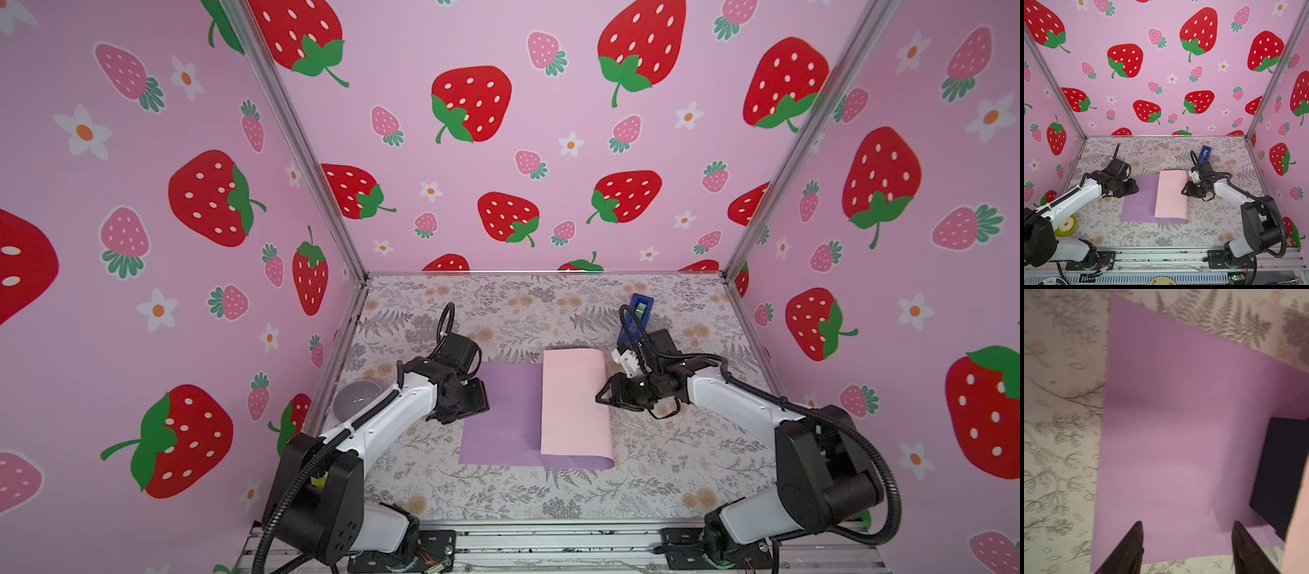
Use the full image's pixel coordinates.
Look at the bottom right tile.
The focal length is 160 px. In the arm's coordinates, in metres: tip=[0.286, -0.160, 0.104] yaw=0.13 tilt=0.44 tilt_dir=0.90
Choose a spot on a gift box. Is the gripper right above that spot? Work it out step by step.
Gift box: pixel (1283, 471)
Where the gripper would land: (1159, 471)
Offset right in the picture: about 0.142 m
Offset up in the picture: about -0.003 m
Picture right, in the arm's axes = (cos(yaw), sin(yaw)) = (cos(0.13), sin(0.13)) = (0.992, 0.130)
Picture up, in the arm's axes = (-sin(yaw), cos(yaw)) = (-0.130, 0.992)
Move = offset right * picture right + offset up * picture up = 0.142 * (0.992, 0.130) + (-0.003) * (-0.130, 0.992) = (0.141, 0.015) m
New position = tip + move = (0.286, -0.160) + (0.141, 0.015) = (0.427, -0.145) m
Length of the move = sqrt(0.141^2 + 0.015^2) = 0.142 m
Lined up (within 0.02 m)? 0.142 >= 0.02, so no
